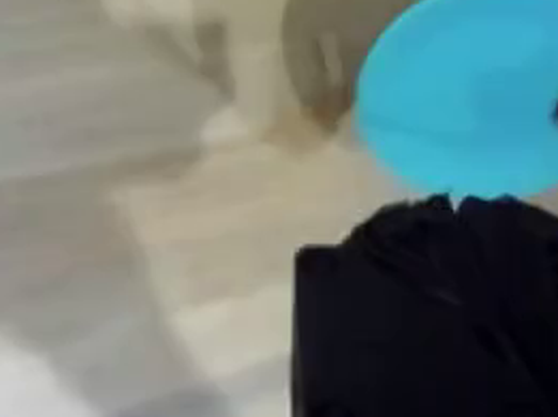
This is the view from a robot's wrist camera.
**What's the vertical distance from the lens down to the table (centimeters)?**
35.9

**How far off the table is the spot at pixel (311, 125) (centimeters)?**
0.0

